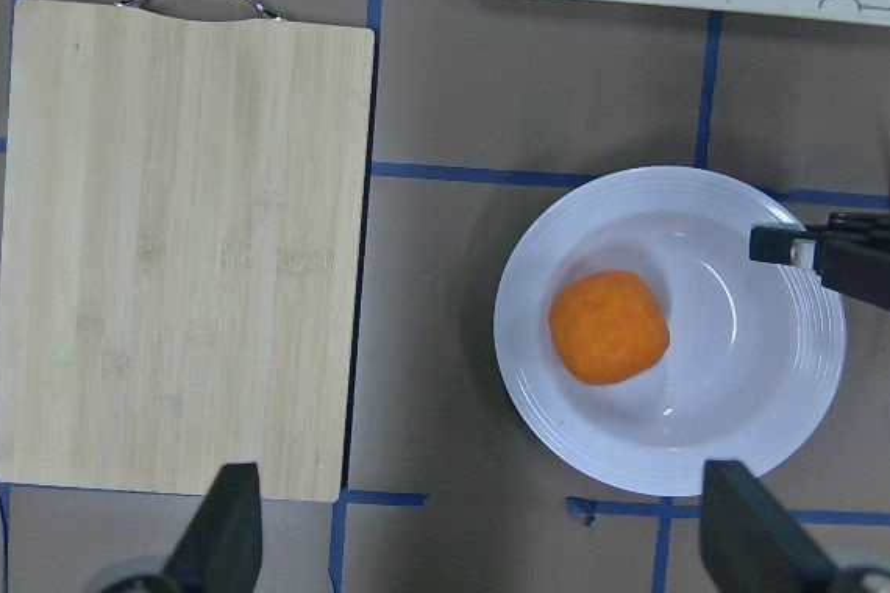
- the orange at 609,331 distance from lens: 47.0 centimetres.
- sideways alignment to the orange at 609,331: Right 11.0 centimetres.
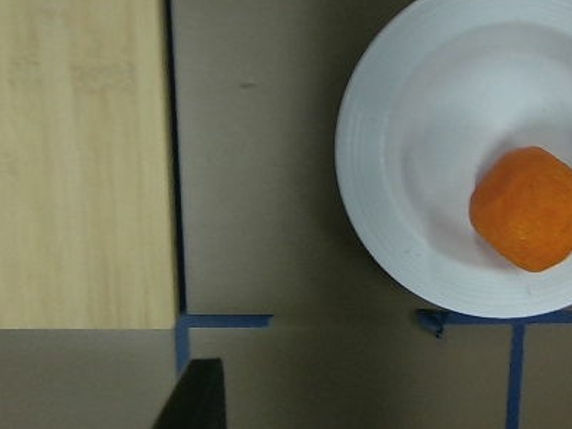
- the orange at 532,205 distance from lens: 39.8 centimetres.
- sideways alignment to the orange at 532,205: Right 8.2 centimetres.
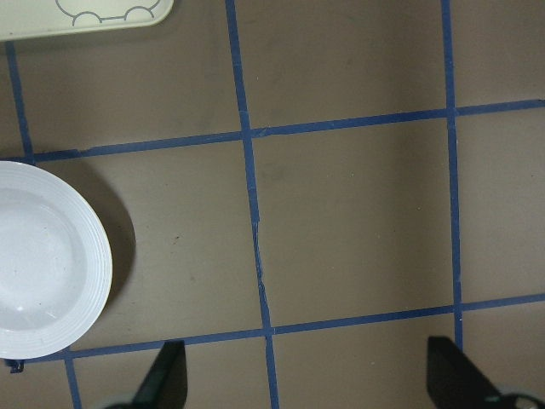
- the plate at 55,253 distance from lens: 45.8 centimetres.
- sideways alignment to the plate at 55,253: Left 26.6 centimetres.
